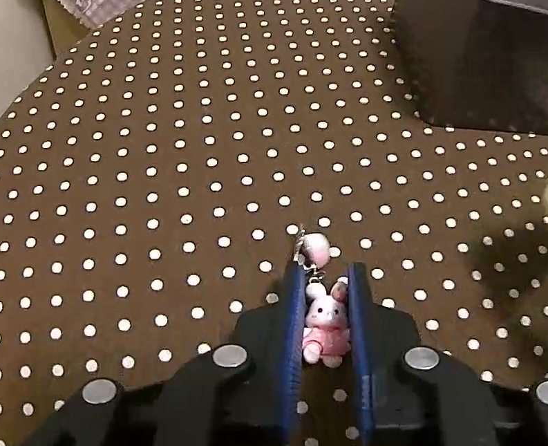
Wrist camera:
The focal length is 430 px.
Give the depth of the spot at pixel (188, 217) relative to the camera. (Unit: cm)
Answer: 14.7 cm.
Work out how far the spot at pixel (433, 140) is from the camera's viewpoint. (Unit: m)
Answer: 0.174 m from the camera.
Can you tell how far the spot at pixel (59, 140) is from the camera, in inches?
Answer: 6.3 in.
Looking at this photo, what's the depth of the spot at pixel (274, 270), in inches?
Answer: Roughly 5.4 in.
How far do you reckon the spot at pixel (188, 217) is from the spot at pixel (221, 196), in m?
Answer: Looks like 0.014 m.
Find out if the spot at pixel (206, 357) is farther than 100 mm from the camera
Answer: no
